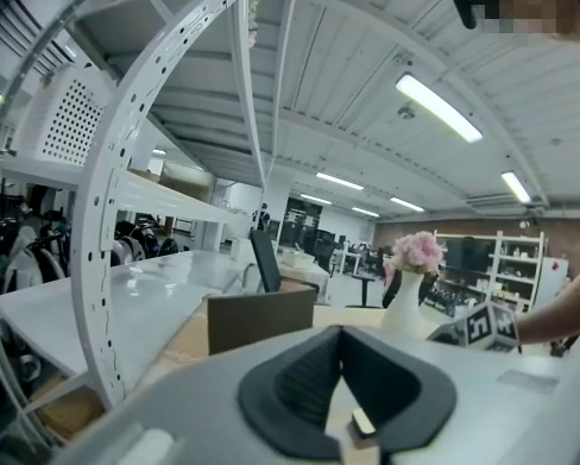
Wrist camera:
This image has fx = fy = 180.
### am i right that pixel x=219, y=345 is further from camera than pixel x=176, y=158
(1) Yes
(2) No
(2)

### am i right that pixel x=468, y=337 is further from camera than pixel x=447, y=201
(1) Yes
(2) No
(2)

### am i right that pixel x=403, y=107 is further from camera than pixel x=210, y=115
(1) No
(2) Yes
(2)

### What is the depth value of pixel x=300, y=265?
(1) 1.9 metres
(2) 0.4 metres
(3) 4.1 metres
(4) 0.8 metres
(1)

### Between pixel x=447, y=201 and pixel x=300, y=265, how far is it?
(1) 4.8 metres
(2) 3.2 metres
(1)

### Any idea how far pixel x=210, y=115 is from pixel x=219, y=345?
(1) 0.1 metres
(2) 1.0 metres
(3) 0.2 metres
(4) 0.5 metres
(2)

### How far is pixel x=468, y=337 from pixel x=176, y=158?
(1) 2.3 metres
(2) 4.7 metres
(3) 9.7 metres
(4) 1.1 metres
(2)

